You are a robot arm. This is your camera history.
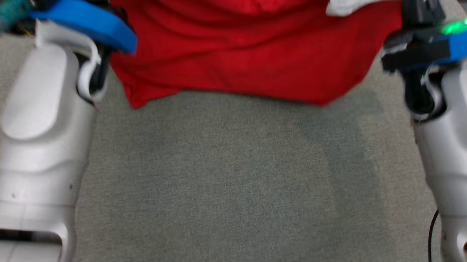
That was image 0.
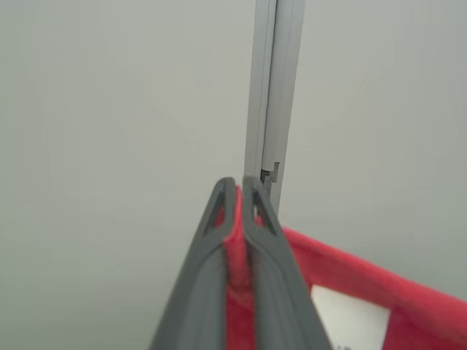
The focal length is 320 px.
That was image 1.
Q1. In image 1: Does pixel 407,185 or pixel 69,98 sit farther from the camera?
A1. pixel 407,185

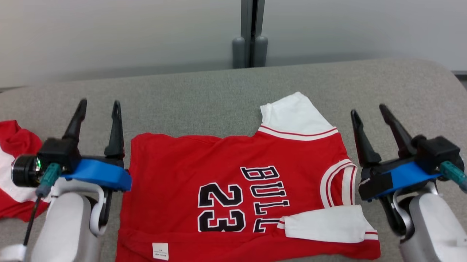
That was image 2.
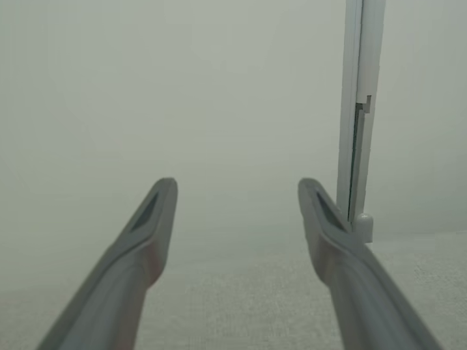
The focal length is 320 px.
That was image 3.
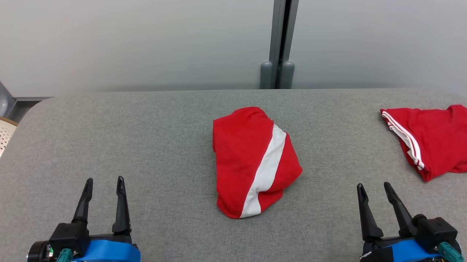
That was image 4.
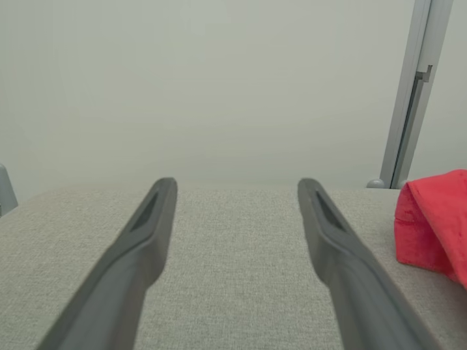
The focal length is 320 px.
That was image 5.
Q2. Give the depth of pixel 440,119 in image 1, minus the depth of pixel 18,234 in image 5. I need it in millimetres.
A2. 178 millimeters

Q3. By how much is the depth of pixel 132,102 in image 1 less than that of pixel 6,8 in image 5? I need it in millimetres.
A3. 266 millimeters

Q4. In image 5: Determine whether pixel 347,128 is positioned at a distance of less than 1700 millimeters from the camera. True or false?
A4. true

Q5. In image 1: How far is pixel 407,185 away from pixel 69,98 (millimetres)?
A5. approximately 572 millimeters

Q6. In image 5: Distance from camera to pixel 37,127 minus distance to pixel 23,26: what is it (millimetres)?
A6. approximately 105 millimeters

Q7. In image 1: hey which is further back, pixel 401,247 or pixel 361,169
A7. pixel 401,247

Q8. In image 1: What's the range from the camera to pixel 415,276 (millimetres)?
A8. approximately 691 millimeters

